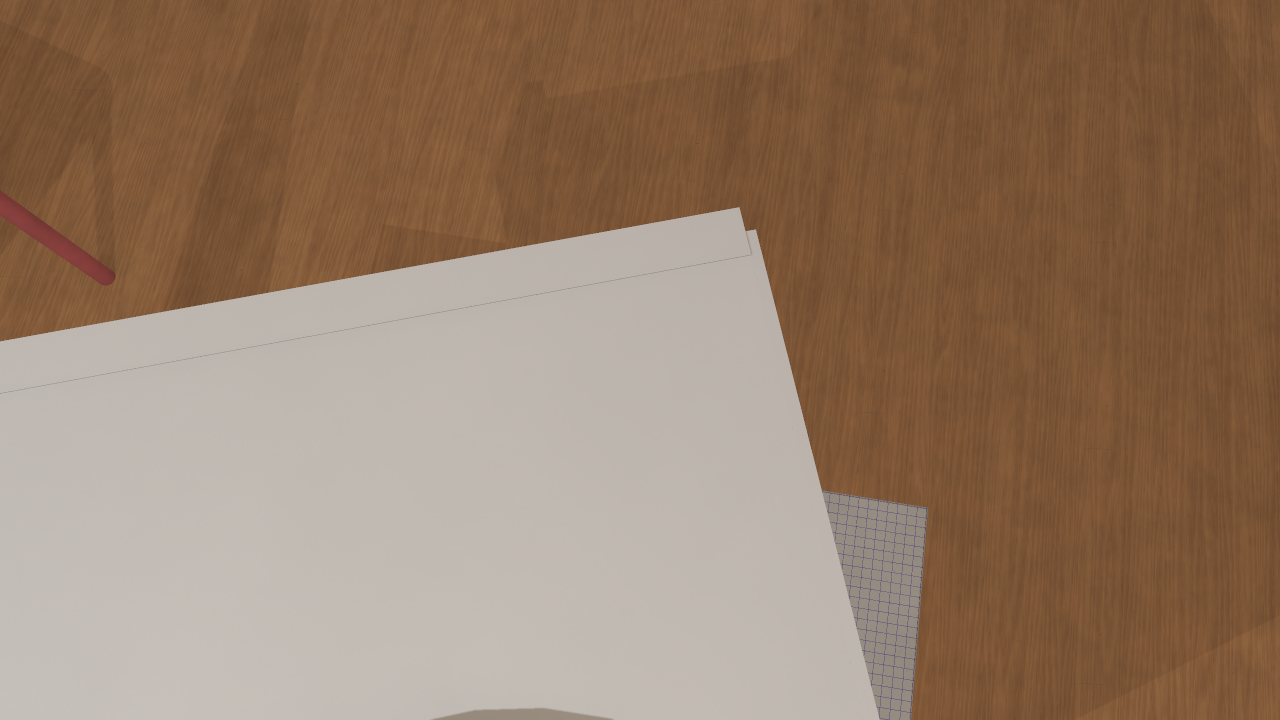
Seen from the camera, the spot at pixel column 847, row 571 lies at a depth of thirty-two inches.
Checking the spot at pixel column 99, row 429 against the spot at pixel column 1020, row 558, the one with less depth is the spot at pixel column 99, row 429.
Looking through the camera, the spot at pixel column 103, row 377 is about twelve inches away.
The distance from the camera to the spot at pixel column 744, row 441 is eleven inches.
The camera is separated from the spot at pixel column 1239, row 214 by sixty-five inches.
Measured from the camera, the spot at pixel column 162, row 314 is twelve inches away.
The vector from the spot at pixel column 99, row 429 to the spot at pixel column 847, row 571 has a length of twenty-five inches.
